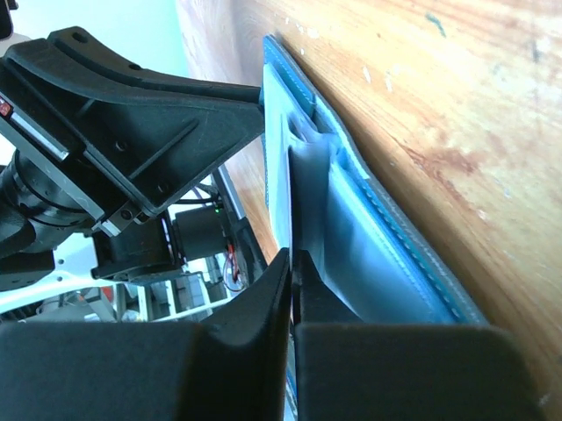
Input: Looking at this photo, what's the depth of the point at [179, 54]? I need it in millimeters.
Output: 634
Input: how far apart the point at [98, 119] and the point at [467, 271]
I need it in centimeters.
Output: 18.7
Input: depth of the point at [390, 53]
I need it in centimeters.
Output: 8.9
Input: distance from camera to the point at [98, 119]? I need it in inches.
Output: 7.8
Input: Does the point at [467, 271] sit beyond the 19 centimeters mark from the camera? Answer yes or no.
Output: No.
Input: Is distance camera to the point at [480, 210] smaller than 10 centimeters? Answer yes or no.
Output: Yes.
